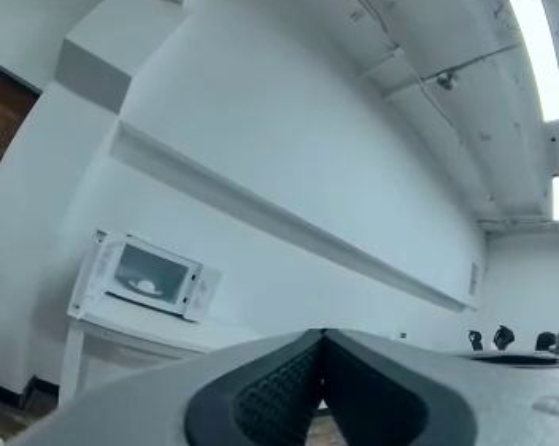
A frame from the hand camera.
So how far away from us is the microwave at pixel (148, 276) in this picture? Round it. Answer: 41 inches.
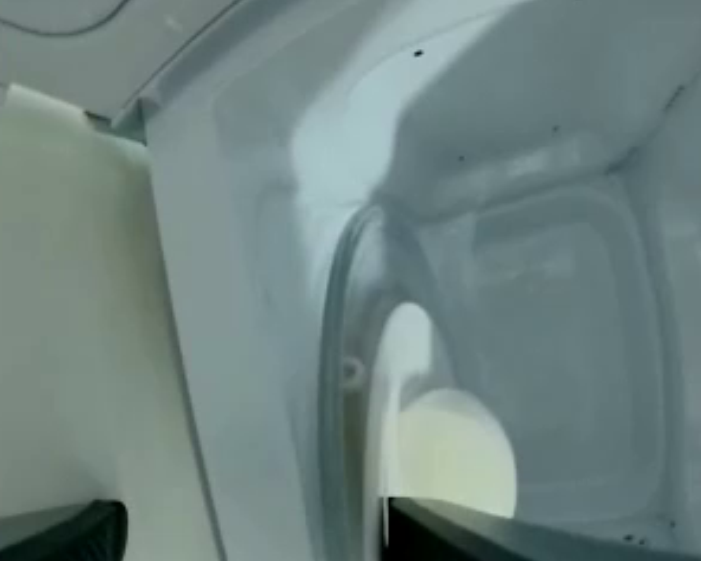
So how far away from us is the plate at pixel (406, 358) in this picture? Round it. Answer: 6 inches.
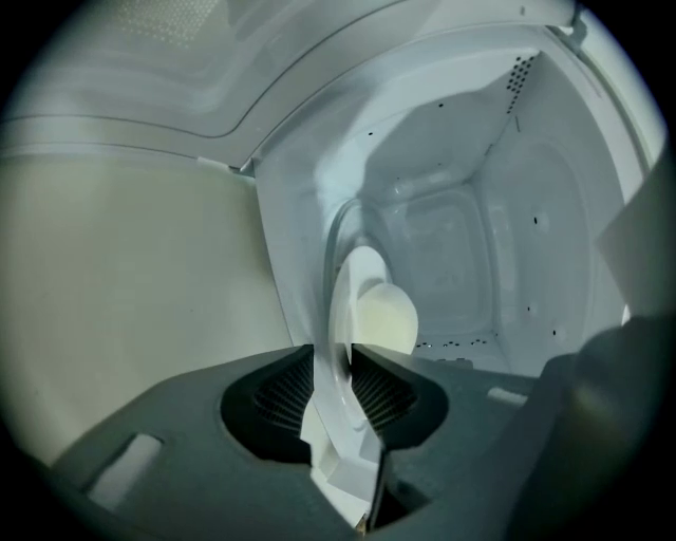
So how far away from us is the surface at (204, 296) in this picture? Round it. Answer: 4 inches.
